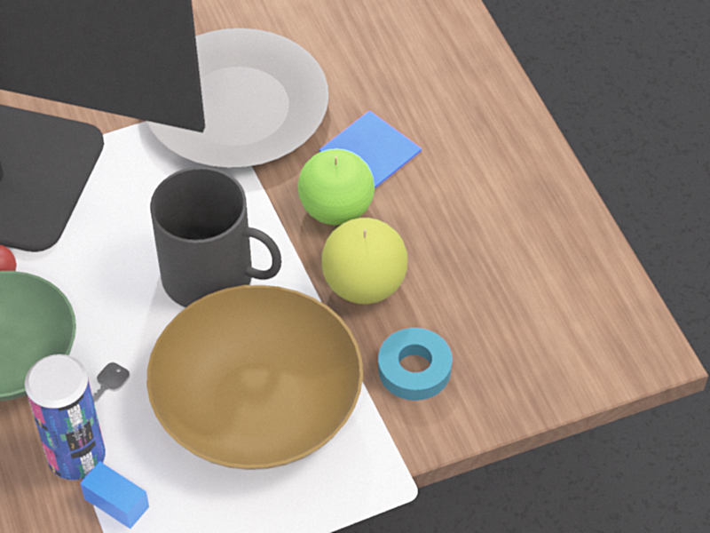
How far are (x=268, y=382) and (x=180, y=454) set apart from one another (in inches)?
4.26

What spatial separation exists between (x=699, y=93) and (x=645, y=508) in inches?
31.11

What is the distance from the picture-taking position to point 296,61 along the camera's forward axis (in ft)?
5.81

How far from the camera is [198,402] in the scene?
1.53m

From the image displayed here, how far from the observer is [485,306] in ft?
5.25

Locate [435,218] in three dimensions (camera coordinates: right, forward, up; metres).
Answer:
(0.081, 1.663, 0.048)

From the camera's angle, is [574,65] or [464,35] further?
[574,65]

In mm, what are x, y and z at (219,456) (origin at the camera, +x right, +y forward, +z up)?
(-122, 1478, -170)

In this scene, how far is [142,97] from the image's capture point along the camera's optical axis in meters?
1.52

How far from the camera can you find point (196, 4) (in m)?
1.84

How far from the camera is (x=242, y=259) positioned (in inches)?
61.64

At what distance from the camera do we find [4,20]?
1.49 metres

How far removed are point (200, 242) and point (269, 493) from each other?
0.775 feet

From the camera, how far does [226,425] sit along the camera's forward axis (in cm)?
151.5

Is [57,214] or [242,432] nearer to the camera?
[242,432]

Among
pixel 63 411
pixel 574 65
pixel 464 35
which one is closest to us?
pixel 63 411

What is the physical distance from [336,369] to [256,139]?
30.7 centimetres

